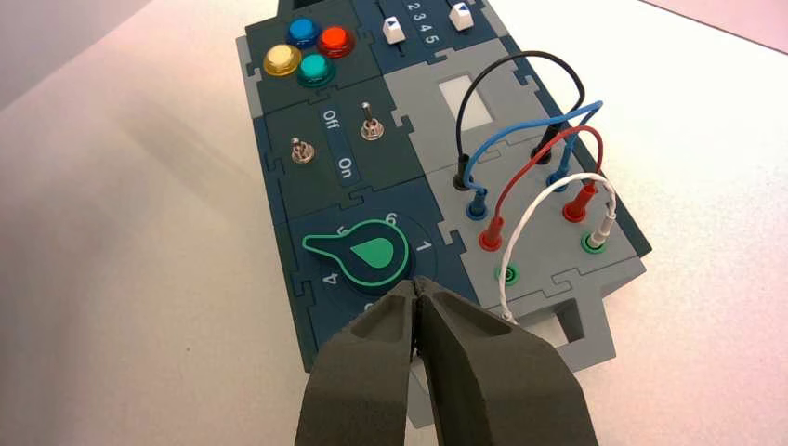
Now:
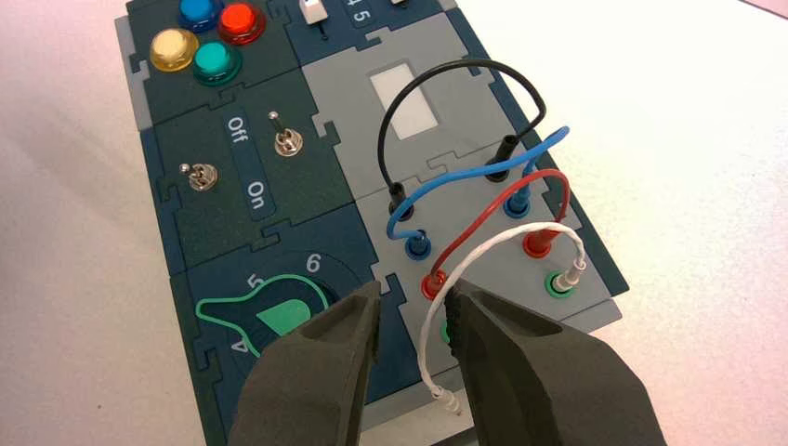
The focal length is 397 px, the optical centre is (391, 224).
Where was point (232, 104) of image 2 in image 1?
[327, 100]
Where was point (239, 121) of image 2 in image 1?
[332, 113]
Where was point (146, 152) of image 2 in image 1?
[257, 134]
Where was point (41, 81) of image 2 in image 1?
[156, 90]
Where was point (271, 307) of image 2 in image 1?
[363, 242]
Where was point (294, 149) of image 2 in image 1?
[376, 134]
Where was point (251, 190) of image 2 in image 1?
[341, 164]
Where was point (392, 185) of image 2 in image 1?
[462, 155]
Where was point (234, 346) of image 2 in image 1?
[325, 279]
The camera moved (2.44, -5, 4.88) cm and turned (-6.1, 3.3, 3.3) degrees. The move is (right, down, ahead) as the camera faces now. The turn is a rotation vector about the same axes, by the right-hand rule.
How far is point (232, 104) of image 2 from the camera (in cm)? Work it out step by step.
In image 1: (327, 100)
Lens distortion: small
With the camera's turn undone = (327, 100) rotated by (6.1, -3.3, -3.3) degrees = (292, 55)
Disparity in x = 292 − 232 = 60 px
Pixels from centre = 292 − 391 = -99 px
Depth = (focal length × move right − pixels from centre × move ahead) / disparity = (397 × 2.44 − (-99) × 4.88) / 60 = (968.68 − (-483.12)) / 60 = 1451.8 / 60 = 24.2 cm
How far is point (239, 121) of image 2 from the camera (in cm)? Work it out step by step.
In image 1: (332, 113)
Lens distortion: small
With the camera's turn undone = (332, 113) rotated by (6.1, -3.3, -3.3) degrees = (298, 69)
Disparity in x = 298 − 239 = 59 px
Pixels from centre = 298 − 391 = -93 px
Depth = (focal length × move right − pixels from centre × move ahead) / disparity = (397 × 2.44 − (-93) × 4.88) / 59 = (968.68 − (-453.84)) / 59 = 1422.52 / 59 = 24.1 cm
